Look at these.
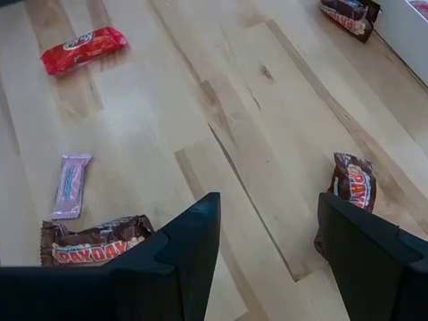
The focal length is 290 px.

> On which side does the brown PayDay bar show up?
left
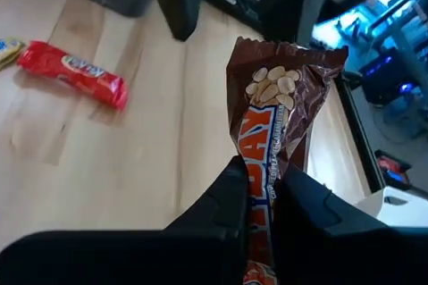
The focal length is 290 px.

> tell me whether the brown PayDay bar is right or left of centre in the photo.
right
